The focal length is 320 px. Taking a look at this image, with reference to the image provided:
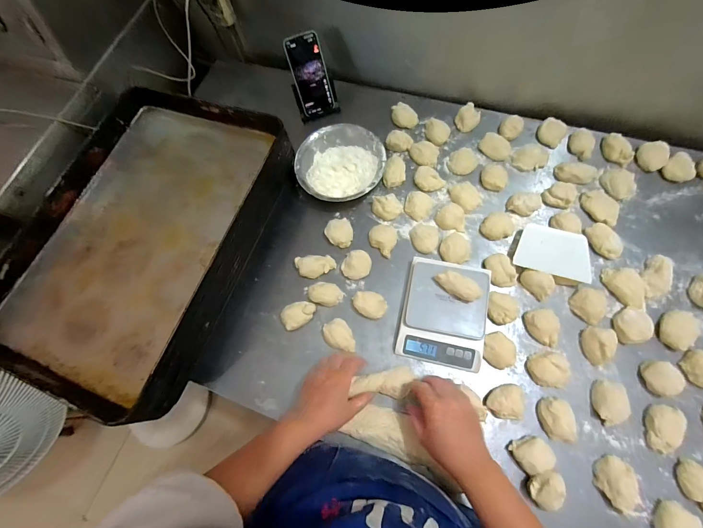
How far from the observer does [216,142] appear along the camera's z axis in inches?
26.91

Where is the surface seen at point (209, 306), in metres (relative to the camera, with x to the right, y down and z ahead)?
(-0.257, 0.077, 0.576)

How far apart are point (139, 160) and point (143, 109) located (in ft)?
0.42

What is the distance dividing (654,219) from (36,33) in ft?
4.01

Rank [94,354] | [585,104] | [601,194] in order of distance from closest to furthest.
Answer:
[94,354] < [601,194] < [585,104]

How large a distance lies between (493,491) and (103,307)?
70.2 centimetres

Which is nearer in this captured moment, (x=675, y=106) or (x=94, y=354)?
(x=94, y=354)

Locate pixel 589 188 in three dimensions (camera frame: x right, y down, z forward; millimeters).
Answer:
(496, -156, 661)

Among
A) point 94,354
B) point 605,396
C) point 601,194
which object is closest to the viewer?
point 605,396

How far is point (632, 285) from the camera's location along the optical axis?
1.845ft

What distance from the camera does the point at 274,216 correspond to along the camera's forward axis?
69.7cm

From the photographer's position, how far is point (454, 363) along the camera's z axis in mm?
559

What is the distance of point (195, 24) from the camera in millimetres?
807

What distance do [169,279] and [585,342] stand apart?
76.0 cm

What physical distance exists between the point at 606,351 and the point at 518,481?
0.26 m

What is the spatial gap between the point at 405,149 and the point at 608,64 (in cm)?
41.9

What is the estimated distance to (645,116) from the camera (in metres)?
0.67

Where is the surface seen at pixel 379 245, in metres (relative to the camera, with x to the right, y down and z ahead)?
(0.056, -0.038, 0.645)

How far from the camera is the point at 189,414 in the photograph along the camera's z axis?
4.327 ft

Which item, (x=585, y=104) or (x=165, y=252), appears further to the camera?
(x=585, y=104)

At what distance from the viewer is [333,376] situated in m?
0.50

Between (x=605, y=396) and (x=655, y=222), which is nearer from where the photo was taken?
(x=605, y=396)

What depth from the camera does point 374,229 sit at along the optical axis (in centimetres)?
65.8
